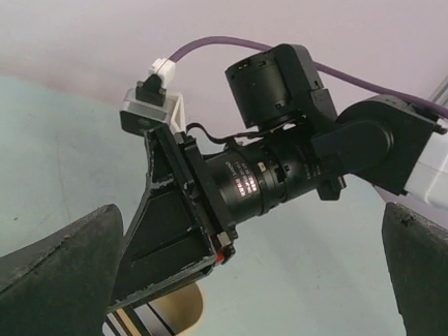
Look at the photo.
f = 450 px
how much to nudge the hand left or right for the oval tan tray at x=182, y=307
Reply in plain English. It's 6.3 centimeters to the left.
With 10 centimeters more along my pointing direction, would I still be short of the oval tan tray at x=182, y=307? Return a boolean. false
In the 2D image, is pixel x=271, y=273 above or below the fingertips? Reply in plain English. In the 2D image, pixel x=271, y=273 is below the fingertips.
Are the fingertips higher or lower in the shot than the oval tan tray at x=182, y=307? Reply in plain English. The fingertips are higher in the shot.
